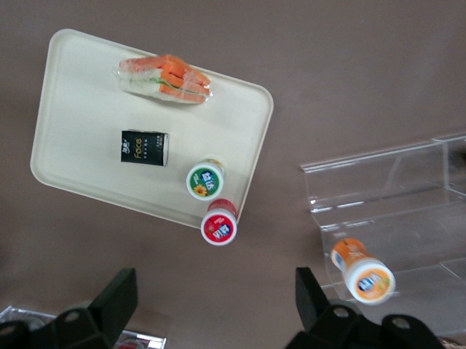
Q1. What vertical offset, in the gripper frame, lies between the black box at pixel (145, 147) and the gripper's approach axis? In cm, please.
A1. up: 5.9

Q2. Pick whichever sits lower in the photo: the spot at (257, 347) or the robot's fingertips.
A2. the spot at (257, 347)

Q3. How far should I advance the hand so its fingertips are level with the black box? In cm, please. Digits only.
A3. 31.3

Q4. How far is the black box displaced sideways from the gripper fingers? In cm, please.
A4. left: 14.1

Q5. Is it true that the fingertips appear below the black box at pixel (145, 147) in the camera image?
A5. yes

